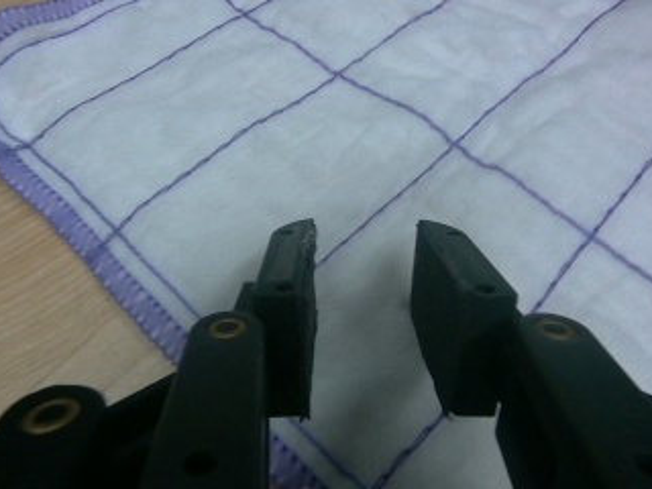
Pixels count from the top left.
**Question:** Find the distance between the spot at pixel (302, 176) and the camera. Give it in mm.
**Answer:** 131 mm.

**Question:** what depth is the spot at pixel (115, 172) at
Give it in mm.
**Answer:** 134 mm.

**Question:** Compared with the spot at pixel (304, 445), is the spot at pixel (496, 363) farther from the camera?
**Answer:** No.

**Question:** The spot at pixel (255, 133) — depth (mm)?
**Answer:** 139 mm.

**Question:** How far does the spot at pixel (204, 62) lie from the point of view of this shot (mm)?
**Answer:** 153 mm.

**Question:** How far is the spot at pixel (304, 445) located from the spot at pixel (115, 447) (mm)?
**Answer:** 48 mm.

